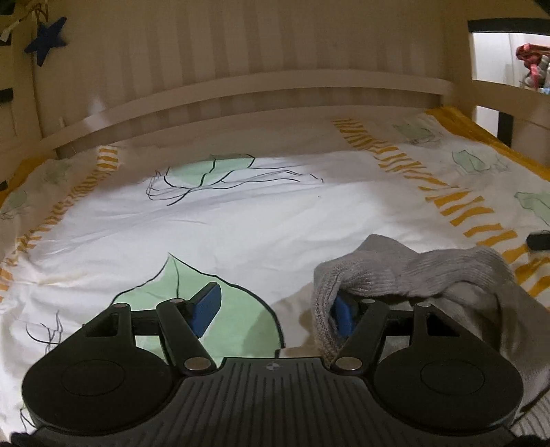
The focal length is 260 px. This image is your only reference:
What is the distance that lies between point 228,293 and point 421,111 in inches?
38.14

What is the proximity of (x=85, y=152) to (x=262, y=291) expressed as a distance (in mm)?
924

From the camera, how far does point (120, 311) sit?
81mm

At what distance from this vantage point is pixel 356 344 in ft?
0.219

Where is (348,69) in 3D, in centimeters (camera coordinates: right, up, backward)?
(27.4, 57.1, -75.6)

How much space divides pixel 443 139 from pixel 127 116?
3.542 feet

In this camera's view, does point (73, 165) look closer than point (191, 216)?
No

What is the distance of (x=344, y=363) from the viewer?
58 mm

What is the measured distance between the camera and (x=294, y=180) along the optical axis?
17.80 inches

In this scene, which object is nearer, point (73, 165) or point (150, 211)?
point (150, 211)

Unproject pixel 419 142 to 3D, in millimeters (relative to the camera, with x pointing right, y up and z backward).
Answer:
(429, 252, -620)

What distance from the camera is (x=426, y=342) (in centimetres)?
6.0

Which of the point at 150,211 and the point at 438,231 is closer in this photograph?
the point at 438,231

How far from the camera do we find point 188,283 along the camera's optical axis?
0.275 metres

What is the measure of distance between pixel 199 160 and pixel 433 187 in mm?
534

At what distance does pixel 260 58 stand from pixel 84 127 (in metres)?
0.727

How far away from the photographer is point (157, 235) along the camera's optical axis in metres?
0.342

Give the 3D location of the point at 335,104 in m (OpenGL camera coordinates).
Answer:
(0.234, 0.459, -0.841)

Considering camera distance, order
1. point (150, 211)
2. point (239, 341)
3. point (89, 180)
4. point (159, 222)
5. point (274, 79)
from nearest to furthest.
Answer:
point (239, 341), point (159, 222), point (150, 211), point (89, 180), point (274, 79)

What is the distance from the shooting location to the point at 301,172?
47.6 centimetres

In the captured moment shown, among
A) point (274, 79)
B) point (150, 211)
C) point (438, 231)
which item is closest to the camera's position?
point (438, 231)

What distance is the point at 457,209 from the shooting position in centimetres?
31.9

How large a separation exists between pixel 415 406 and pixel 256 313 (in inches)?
7.82
